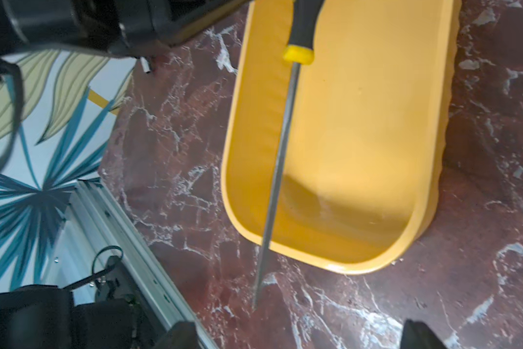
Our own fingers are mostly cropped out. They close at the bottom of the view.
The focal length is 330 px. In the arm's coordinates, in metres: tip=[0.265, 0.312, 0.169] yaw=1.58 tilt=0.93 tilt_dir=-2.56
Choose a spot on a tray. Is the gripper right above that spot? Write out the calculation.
Tray: pixel (348, 267)
Going straight down, the gripper lands at: (439, 290)
Gap right in the image ≈ -0.032 m
Gap up in the image ≈ 0.014 m
Image right, in the arm's axes = (cos(yaw), sin(yaw)) = (cos(1.58), sin(1.58)) = (-0.009, 1.000)
Image up, in the arm's axes = (-sin(yaw), cos(yaw)) = (-1.000, -0.009)
Move = gap right * image right + gap up * image up = -0.032 * (-0.009, 1.000) + 0.014 * (-1.000, -0.009) = (-0.014, -0.032) m
Goal = tip + move = (0.265, 0.312) + (-0.014, -0.032) = (0.251, 0.280) m
Length of the move = sqrt((-0.014)^2 + (-0.032)^2) = 0.035 m
Lined up (within 0.02 m)? 0.035 >= 0.02, so no
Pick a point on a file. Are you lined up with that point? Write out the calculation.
File: pixel (298, 54)
Going straight down, the gripper lands at: (439, 290)
Gap right in the image ≈ -0.011 m
Gap up in the image ≈ 0.096 m
Image right, in the arm's axes = (cos(yaw), sin(yaw)) = (cos(1.58), sin(1.58)) = (-0.009, 1.000)
Image up, in the arm's axes = (-sin(yaw), cos(yaw)) = (-1.000, -0.009)
Move = gap right * image right + gap up * image up = -0.011 * (-0.009, 1.000) + 0.096 * (-1.000, -0.009) = (-0.096, -0.012) m
Goal = tip + move = (0.265, 0.312) + (-0.096, -0.012) = (0.169, 0.300) m
Length of the move = sqrt((-0.096)^2 + (-0.012)^2) = 0.097 m
Lined up (within 0.02 m)? 0.097 >= 0.02, so no
